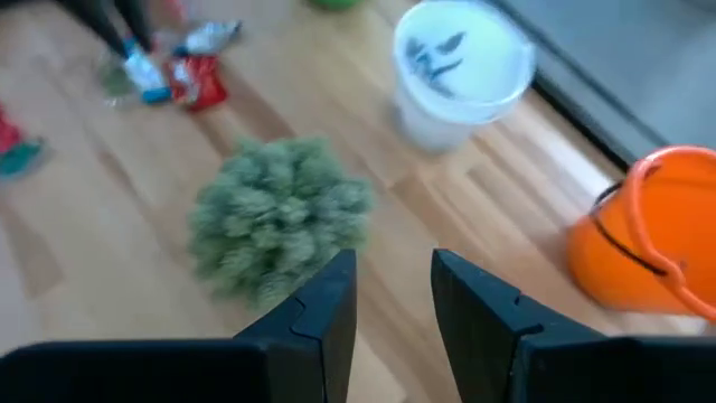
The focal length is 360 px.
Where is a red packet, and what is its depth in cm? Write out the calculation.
Position in the image: (197, 87)
Opposite edges: (171, 89), (217, 75)
Apparent size = √((217 - 171)² + (89 - 75)²) = 48 px
Real size ≈ 5.6 cm
Depth = focal length · real size / apparent size = 360 · 5.6 / 48 = 42.0 cm
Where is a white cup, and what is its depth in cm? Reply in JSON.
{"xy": [488, 82], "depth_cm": 44.0}
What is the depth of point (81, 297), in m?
0.339
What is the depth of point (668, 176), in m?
0.370
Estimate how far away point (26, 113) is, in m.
0.399
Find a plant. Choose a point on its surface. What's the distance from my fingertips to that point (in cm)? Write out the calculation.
Where the fingertips would meet: pixel (400, 263), depth ≈ 10.9 cm
Plant: pixel (276, 216), depth ≈ 26.0 cm
Forward = object depth - fingertip depth = 26.0 - 10.9 = 15.1 cm
Right of the fingertips ≈ -7.3 cm
Down from the fingertips ≈ -0.8 cm
Total distance = √(forward² + right² + down²) = √(15.1² + (-7.3)² + (-0.8)²) = 16.8 cm
